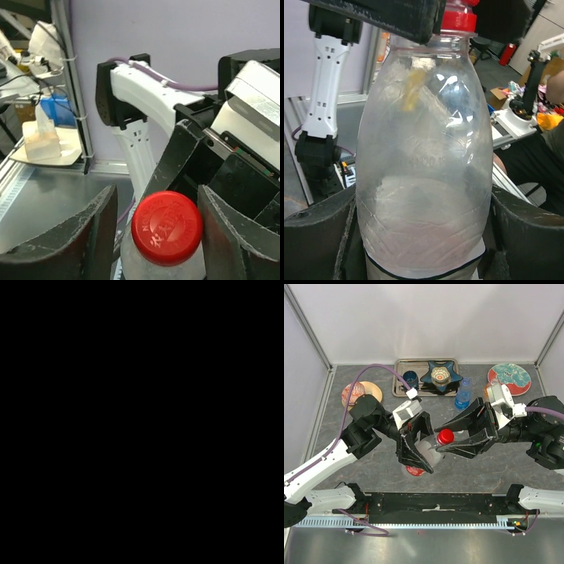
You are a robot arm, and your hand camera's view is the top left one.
fingertip distance (the cap at (167, 227))	3.0 centimetres.
